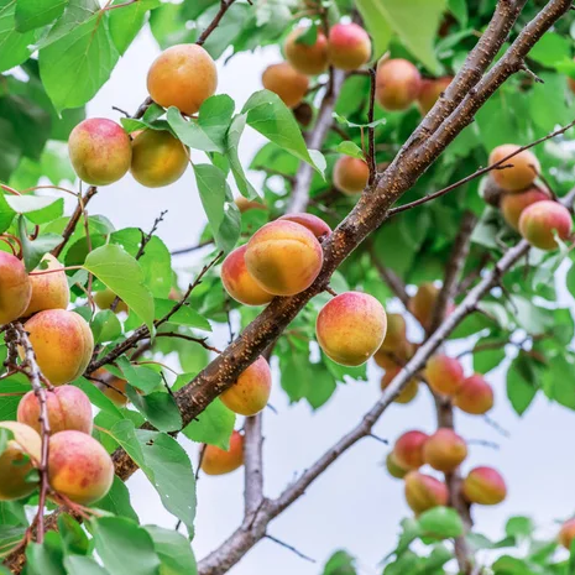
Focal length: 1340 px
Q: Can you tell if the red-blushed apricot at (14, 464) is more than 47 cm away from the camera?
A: Yes
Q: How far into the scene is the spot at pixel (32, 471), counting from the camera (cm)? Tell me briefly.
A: Approximately 75.7 cm.
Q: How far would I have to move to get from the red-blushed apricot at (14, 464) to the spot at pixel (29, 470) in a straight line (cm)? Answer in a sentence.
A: That's roughly 1.3 cm.
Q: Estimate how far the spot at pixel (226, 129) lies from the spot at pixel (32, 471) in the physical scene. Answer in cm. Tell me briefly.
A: approx 31.6 cm
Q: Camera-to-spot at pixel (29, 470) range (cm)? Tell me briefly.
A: Looks like 76.0 cm.
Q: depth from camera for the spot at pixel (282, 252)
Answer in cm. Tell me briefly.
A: 93.9 cm.
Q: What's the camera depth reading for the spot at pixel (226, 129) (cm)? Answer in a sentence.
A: Its depth is about 95.8 cm.
